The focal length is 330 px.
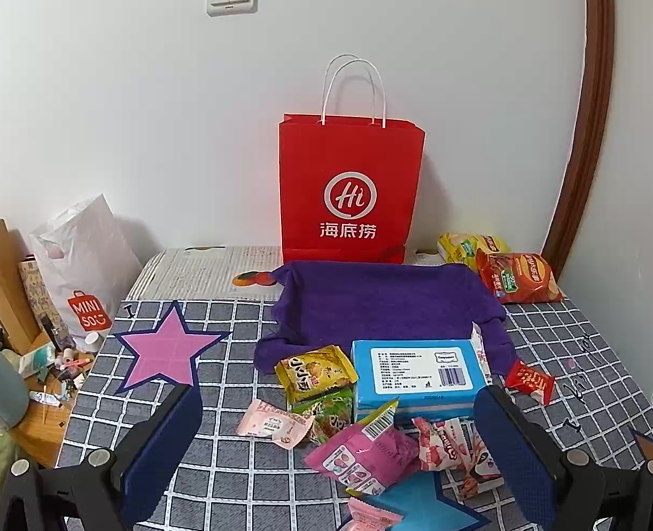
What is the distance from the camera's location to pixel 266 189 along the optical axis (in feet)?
2.05

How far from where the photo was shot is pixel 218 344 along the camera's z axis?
0.44 metres

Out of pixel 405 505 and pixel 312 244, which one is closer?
pixel 405 505

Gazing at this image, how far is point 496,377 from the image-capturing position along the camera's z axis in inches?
15.78

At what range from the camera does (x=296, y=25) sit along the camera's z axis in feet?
1.51

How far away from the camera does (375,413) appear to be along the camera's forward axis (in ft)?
0.93

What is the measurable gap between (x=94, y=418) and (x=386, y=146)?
0.56 m

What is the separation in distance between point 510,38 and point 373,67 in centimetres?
31.4

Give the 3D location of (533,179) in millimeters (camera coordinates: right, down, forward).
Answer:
(491, -218, 656)

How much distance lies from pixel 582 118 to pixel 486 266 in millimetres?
485

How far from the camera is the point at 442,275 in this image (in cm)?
57.0

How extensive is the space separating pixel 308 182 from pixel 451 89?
0.35 meters

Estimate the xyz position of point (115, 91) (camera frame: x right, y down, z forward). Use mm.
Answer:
(-410, -347, 474)

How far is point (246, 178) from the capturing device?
0.61 metres

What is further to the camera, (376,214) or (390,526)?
(376,214)

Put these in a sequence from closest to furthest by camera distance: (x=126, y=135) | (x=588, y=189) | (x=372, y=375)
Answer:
(x=372, y=375) < (x=126, y=135) < (x=588, y=189)

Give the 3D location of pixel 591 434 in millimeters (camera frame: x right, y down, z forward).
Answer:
(364, 222, 292)

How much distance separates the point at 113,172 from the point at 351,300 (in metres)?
0.55

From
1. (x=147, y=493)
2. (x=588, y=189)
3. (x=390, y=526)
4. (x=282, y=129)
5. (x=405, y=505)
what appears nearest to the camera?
(x=147, y=493)

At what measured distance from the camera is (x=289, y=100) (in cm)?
53.9

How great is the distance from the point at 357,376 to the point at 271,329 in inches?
6.94

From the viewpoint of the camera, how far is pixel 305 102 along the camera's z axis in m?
0.54

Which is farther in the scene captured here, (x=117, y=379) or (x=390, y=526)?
(x=117, y=379)
